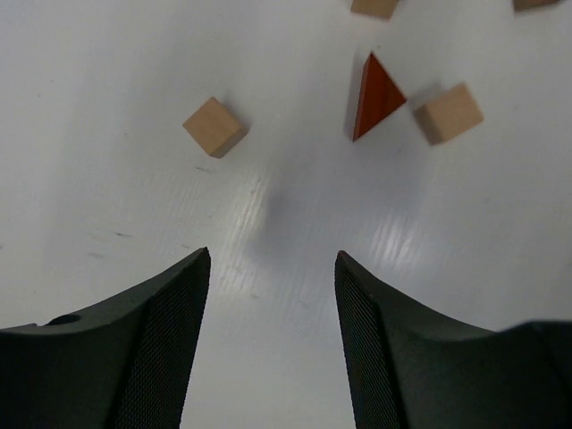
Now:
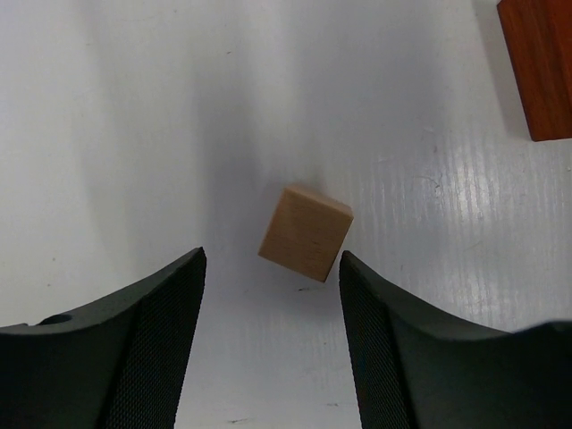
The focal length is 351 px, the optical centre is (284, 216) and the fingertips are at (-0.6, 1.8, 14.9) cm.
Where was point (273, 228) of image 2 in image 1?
[197, 115]
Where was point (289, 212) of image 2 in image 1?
[210, 110]
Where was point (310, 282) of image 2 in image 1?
[205, 160]
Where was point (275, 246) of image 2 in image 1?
[194, 125]
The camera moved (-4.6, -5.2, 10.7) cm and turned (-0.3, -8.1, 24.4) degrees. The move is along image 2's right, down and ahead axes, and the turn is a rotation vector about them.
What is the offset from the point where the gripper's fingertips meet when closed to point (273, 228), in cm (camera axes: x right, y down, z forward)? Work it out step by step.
In image 1: (197, 115)
Lens distortion: small
Corrected for the turn = (197, 115) rotated by (0.3, 8.1, -24.4) degrees = (214, 150)
Parallax in y = 150 - 228 = -78 px
Pixels from centre = 150 - 216 = -66 px
Depth = (focal length × move down - pixels from centre × move ahead) / parallax = (351 × (-5.2) - (-66) × 10.7) / (-78) = (-1825.2 - (-706.2)) / (-78) = -1119 / (-78) = 14.3 cm
Right of the camera = (x - centre x) × depth / focal length = (273 - 284) × 14.3 / 351 = -0.4 cm
Down from the camera = (y - centre y) × depth / focal length = (228 - 216) × 14.3 / 351 = 0.5 cm
Offset = (right, down, depth) - fingertips = (-0.4, 0.5, 14.3) - (-0.6, 1.8, 14.9) = (0.2, -1.3, -0.6) cm
Would the fingertips close on that exact spot? maybe
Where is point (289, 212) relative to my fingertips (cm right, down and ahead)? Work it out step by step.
In image 1: (210, 110)
Lens distortion: small
Corrected for the turn = (210, 110) rotated by (0.3, 8.1, -24.4) degrees = (223, 140)
Parallax in y = 140 - 212 = -72 px
Pixels from centre = 140 - 216 = -76 px
Depth = (focal length × move down - pixels from centre × move ahead) / parallax = (351 × (-5.2) - (-76) × 10.7) / (-72) = (-1825.2 - (-813.2)) / (-72) = -1012 / (-72) = 14.1 cm
Right of the camera = (x - centre x) × depth / focal length = (289 - 284) × 14.1 / 351 = 0.2 cm
Down from the camera = (y - centre y) × depth / focal length = (212 - 216) × 14.1 / 351 = -0.2 cm
Offset = (right, down, depth) - fingertips = (0.2, -0.2, 14.1) - (-0.6, 1.8, 14.9) = (0.8, -2.0, -0.8) cm
Would the fingertips close on that exact spot? no
